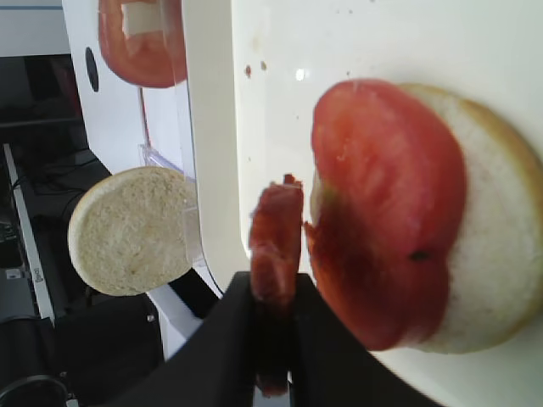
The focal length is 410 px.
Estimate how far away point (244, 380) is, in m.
0.090
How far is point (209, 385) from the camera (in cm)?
6.6
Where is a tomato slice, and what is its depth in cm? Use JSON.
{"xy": [389, 160], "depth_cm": 11.5}
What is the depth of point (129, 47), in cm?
22.7
